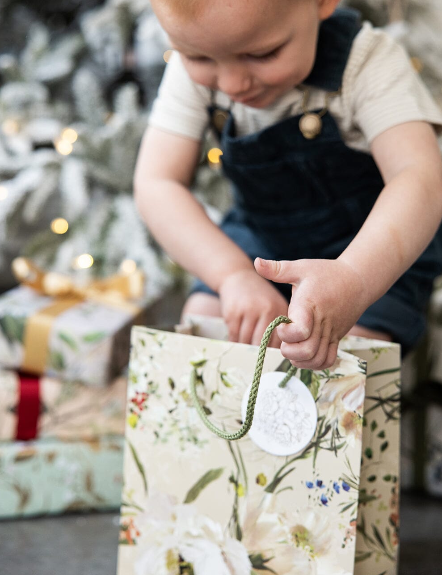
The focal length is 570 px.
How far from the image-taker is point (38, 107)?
3.66ft

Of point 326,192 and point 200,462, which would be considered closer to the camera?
point 200,462

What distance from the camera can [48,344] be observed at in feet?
2.56

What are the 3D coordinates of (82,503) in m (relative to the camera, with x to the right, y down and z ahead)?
(-0.19, 0.30, 0.79)

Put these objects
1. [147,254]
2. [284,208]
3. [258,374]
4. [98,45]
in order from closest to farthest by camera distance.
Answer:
1. [258,374]
2. [284,208]
3. [147,254]
4. [98,45]

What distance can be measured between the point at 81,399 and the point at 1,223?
0.35 meters

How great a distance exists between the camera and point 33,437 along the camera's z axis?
0.79 metres

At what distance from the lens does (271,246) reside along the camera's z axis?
75 centimetres

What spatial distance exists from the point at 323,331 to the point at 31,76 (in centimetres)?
97

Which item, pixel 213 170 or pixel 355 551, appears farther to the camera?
pixel 213 170

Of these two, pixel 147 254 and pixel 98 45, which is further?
pixel 98 45

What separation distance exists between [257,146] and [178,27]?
0.64 feet

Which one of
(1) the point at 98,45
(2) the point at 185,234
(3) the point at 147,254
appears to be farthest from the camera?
(1) the point at 98,45

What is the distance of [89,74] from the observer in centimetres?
107

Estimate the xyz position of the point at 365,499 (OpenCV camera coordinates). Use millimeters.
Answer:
(126, 184, 494)

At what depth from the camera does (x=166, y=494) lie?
494mm

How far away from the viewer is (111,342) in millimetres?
769

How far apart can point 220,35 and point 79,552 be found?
62 cm

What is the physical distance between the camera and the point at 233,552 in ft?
1.54

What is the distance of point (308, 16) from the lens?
0.50 m

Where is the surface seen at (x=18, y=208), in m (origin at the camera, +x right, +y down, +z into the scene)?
(-0.34, -0.13, 0.97)

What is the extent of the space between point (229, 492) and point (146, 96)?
91 cm

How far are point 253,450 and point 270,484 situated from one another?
0.03 metres
